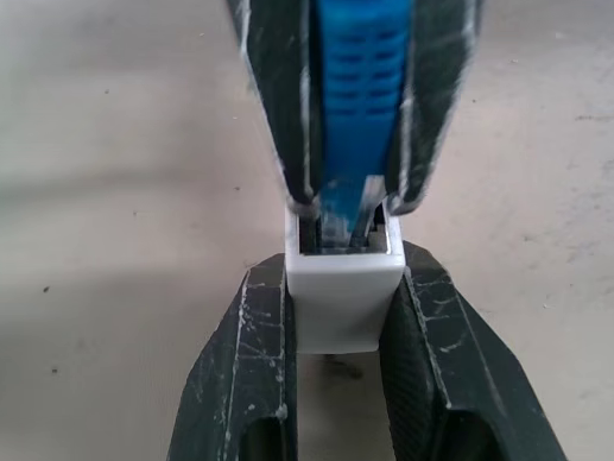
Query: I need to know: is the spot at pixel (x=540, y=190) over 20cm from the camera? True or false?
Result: False.
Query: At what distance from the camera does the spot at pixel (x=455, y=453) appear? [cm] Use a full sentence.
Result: The spot at pixel (x=455, y=453) lies at roughly 6.1cm from the camera.
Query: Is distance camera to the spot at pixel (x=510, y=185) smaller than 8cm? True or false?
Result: False.
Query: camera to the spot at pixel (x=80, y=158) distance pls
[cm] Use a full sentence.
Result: From where the picture was taken, the spot at pixel (x=80, y=158) is about 11.8cm away.
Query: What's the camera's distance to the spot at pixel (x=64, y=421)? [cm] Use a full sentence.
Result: In this image, the depth of the spot at pixel (x=64, y=421) is roughly 8.5cm.
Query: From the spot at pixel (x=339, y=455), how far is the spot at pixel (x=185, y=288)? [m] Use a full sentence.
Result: The spot at pixel (x=339, y=455) and the spot at pixel (x=185, y=288) are 0.045m apart.
